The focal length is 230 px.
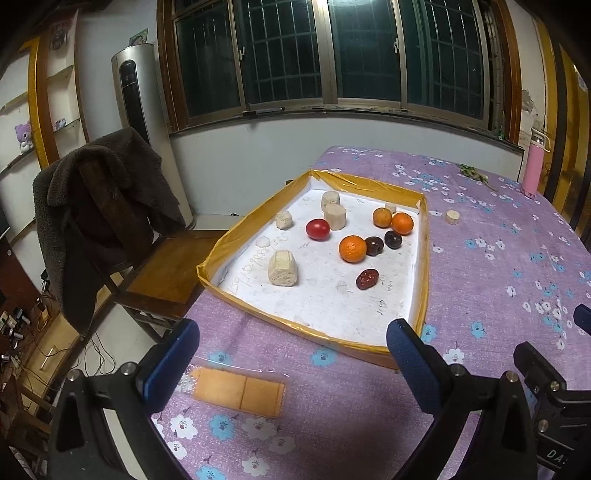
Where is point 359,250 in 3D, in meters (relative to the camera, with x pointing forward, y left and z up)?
(0.264, -0.081, 0.004)

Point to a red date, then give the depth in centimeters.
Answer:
(368, 279), 23.9 centimeters

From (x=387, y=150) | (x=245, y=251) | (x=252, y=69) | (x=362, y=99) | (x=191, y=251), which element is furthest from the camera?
(x=252, y=69)

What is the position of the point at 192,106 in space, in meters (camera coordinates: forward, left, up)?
(1.503, 0.851, 1.262)

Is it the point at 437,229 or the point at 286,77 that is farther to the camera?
the point at 286,77

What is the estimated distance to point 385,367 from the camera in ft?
0.567

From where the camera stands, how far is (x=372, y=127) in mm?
1171

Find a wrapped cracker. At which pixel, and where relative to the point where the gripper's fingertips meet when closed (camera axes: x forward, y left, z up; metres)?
(238, 390), offset (0.033, 0.045, -0.080)

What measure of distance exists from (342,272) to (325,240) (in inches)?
2.55

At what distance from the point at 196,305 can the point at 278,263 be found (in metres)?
0.110

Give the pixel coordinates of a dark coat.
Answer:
(100, 207)

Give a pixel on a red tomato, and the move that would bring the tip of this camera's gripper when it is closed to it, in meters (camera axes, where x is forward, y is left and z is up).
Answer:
(318,229), offset (0.172, -0.036, 0.068)

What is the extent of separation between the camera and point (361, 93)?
1156 millimetres

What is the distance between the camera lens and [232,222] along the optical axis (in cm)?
190.6

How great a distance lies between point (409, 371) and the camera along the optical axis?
7.9cm

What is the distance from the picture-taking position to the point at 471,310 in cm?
19.8

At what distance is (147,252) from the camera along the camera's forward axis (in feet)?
2.643

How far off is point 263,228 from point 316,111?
1.238 m

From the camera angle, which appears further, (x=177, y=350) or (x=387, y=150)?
(x=387, y=150)

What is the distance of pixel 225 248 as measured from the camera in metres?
0.264

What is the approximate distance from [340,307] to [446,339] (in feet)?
0.397

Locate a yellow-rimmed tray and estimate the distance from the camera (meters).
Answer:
(424, 259), 0.236 meters
